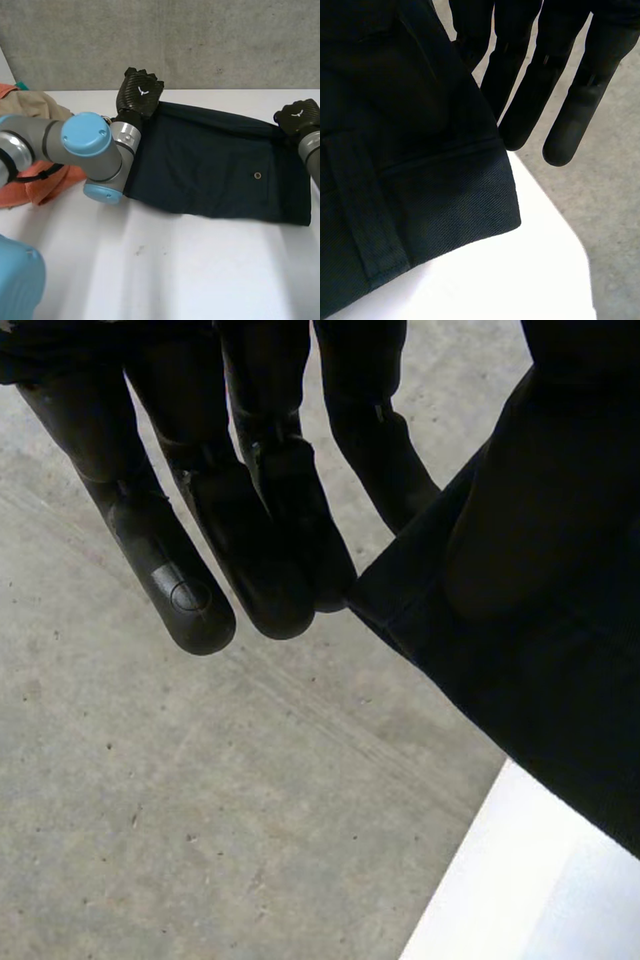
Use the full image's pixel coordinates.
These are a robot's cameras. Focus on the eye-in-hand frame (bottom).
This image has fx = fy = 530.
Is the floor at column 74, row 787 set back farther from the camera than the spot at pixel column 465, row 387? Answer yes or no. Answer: no
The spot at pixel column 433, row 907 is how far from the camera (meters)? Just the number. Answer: 0.456
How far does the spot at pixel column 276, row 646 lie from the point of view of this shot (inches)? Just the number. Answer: 20.3
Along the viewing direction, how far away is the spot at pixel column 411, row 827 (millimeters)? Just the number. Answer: 485
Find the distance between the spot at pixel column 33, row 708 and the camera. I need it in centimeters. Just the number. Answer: 47.3
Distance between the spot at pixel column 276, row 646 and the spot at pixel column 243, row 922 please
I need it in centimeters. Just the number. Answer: 24.7
